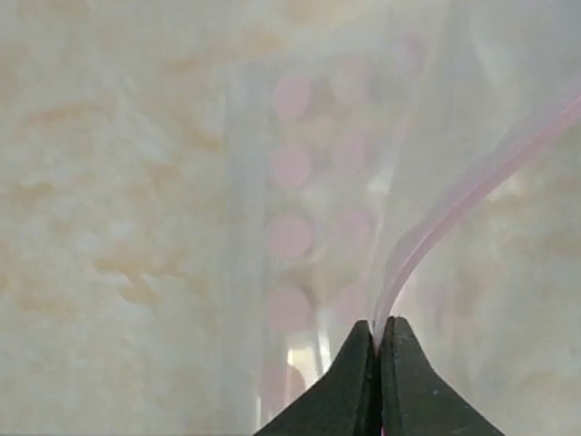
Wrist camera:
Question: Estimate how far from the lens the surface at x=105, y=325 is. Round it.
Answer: 40 centimetres.

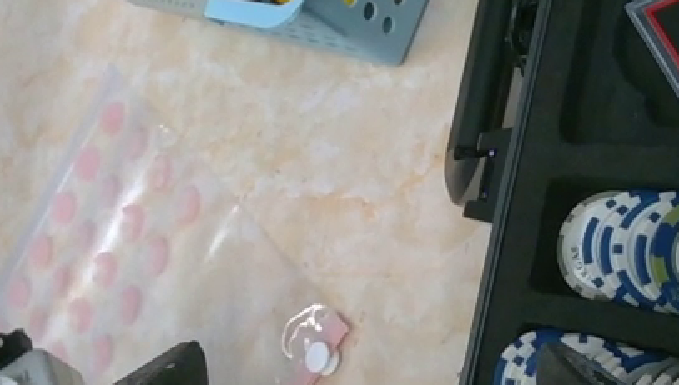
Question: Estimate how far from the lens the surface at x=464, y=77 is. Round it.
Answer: 33 centimetres.

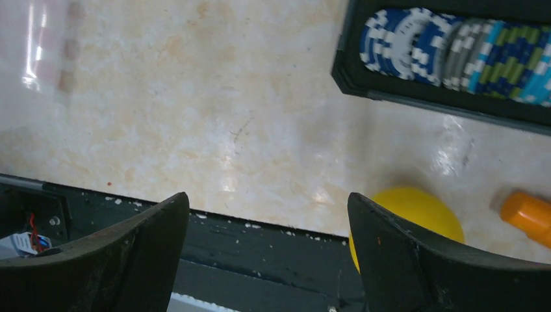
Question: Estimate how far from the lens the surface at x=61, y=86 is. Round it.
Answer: 35 centimetres.

